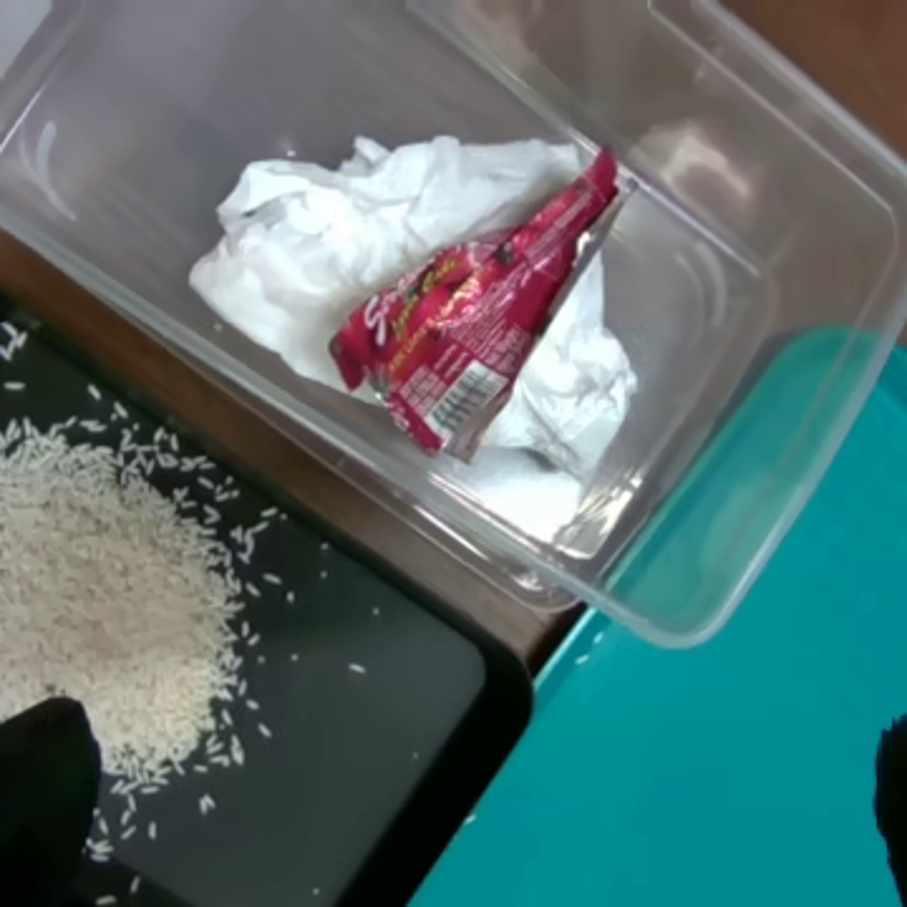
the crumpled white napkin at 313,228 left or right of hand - Left.
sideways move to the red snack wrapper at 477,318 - Left by 0.005 metres.
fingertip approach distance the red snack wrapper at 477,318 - 0.226 metres.
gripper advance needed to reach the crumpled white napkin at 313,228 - 0.237 metres.
